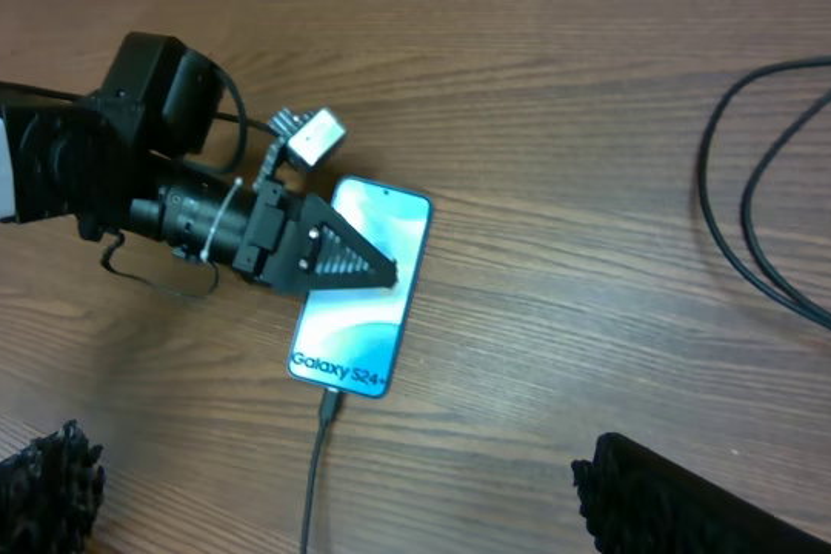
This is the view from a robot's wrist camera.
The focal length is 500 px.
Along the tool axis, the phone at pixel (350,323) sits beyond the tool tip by 25.4 cm.
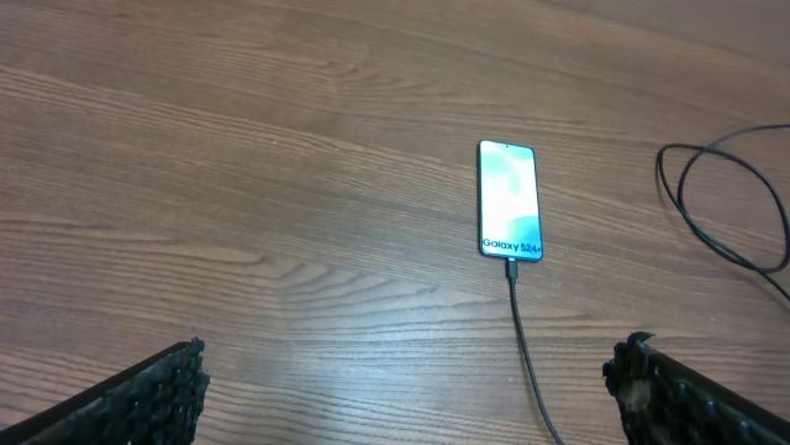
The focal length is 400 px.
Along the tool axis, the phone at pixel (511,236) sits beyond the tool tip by 34.1 cm.
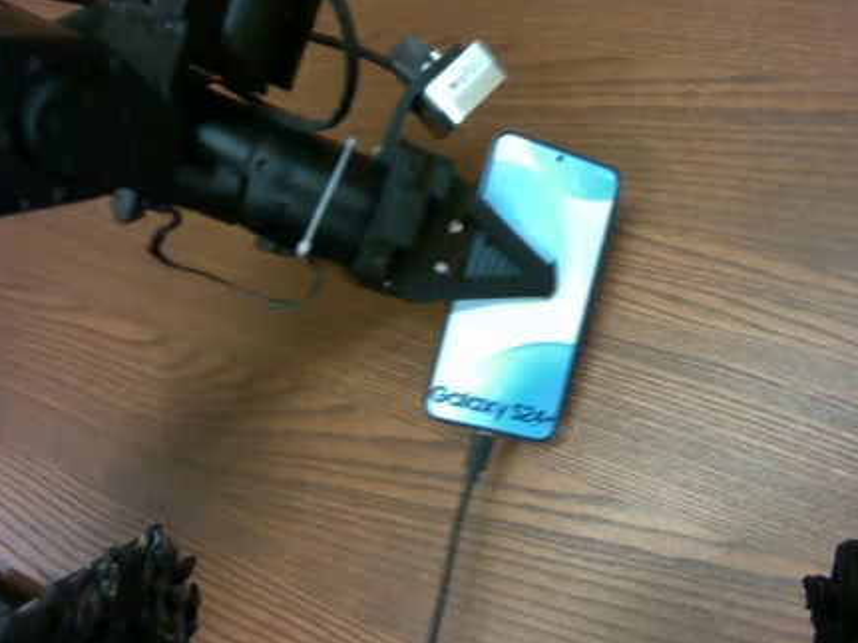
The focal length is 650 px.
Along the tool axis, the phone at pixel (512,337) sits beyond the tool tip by 25.5 cm.
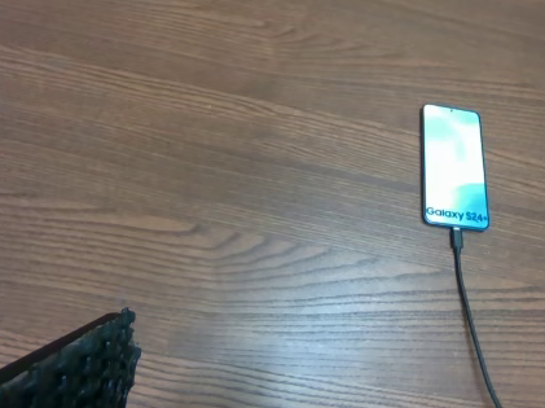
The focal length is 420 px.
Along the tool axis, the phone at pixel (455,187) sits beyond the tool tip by 35.8 cm.
